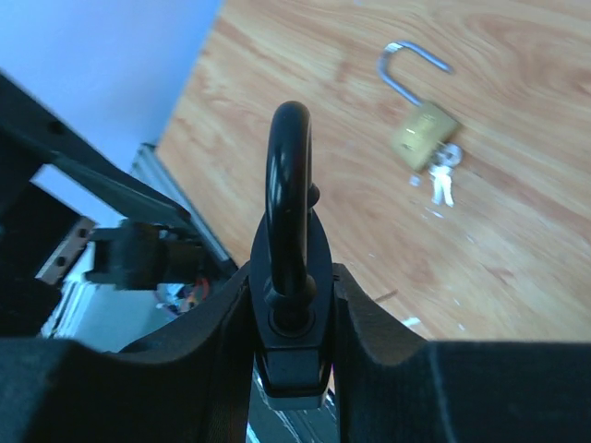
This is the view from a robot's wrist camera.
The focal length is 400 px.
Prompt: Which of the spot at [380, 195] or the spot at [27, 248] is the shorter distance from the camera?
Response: spot at [27, 248]

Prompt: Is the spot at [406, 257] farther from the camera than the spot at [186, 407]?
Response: yes

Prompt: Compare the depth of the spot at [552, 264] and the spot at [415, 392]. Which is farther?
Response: spot at [552, 264]

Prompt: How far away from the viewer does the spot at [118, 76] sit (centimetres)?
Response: 67.8

